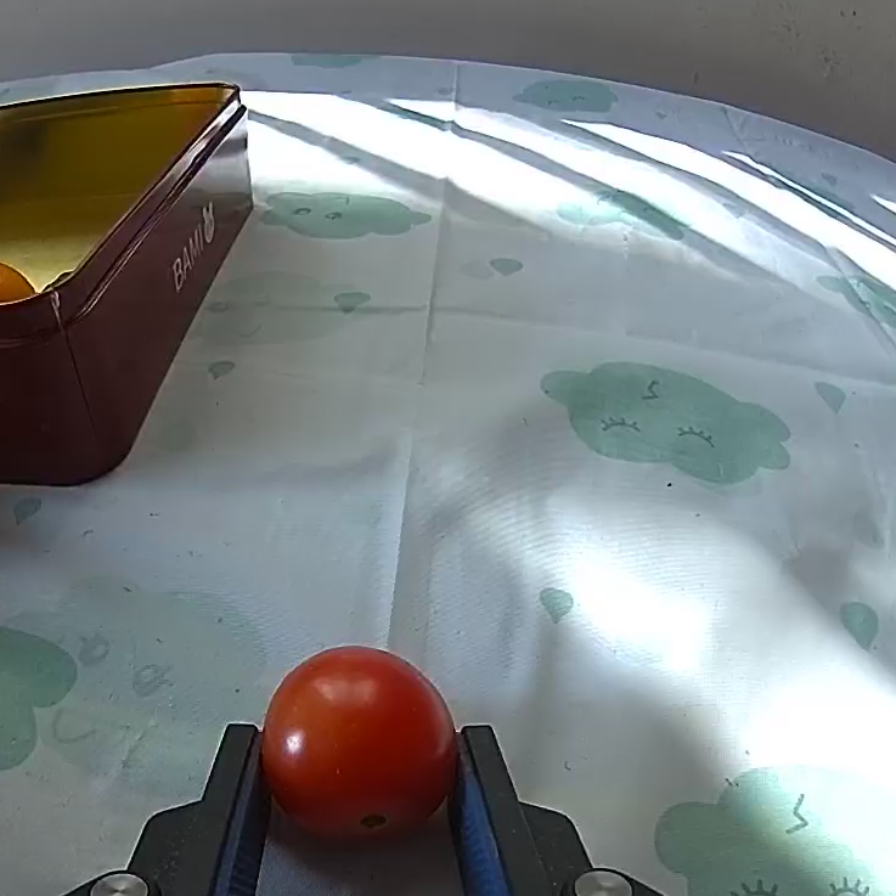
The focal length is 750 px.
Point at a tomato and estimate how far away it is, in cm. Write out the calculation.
Position in the image: (358, 755)
Opposite edges: (263, 742), (457, 742)
Size in the image = 457 - 263 = 194 px
True size ~ 2.9 cm
Depth = focal length * true size / size in the image = 750 * 2.9 / 194 = 11.2 cm
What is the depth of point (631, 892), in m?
0.074
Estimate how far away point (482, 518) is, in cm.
16.6
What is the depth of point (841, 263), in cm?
26.8
